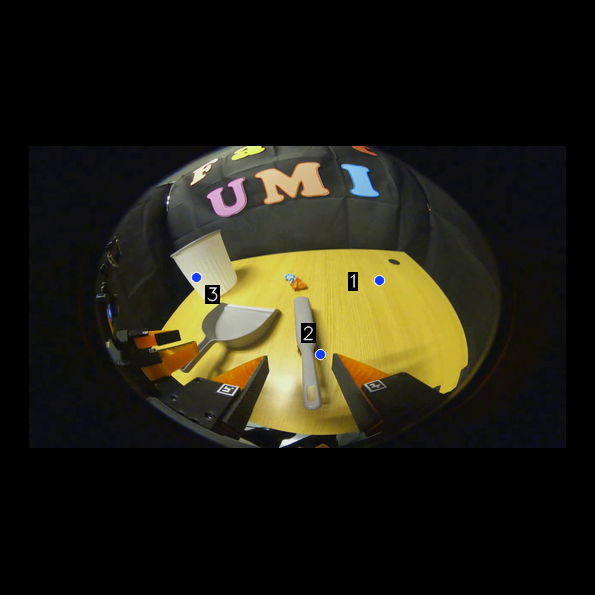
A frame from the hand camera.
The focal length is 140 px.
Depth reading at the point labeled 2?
24.2 centimetres

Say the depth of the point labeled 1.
39.7 centimetres

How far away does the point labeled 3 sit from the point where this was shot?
40.2 centimetres

